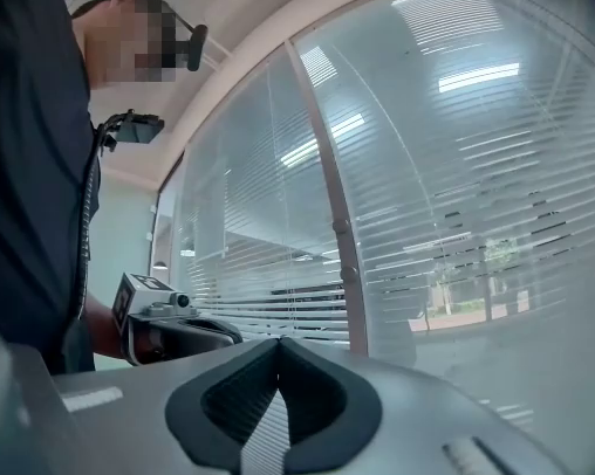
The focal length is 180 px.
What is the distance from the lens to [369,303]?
297mm

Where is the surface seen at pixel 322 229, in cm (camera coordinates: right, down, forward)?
(5.7, -1.8, 40.2)

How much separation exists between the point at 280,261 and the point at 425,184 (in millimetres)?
367

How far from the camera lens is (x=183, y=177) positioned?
1080 millimetres

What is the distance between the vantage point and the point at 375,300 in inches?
11.61

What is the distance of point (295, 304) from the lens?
1.331 ft

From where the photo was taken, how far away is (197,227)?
0.791 m

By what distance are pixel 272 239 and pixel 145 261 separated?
1.753 metres

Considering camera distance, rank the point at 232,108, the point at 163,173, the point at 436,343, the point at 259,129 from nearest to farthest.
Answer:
the point at 436,343 < the point at 259,129 < the point at 232,108 < the point at 163,173

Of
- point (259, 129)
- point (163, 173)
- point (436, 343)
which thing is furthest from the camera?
point (163, 173)

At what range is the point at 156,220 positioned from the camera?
1.605m

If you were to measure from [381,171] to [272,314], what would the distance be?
0.427 m

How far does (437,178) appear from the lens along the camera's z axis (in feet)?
0.891

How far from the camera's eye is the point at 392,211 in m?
0.311

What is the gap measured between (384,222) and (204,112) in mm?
1544

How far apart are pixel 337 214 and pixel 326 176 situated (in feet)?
0.347

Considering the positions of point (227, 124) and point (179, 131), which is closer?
point (227, 124)

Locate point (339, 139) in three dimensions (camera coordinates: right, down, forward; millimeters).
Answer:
(105, -243, 412)

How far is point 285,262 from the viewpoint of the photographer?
451mm

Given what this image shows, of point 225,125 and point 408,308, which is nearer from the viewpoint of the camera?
point 408,308

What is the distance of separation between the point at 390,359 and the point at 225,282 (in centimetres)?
54.3

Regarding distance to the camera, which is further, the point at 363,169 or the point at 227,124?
the point at 227,124

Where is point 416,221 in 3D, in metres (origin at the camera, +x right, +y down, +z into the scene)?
(0.209, -0.031, 0.283)
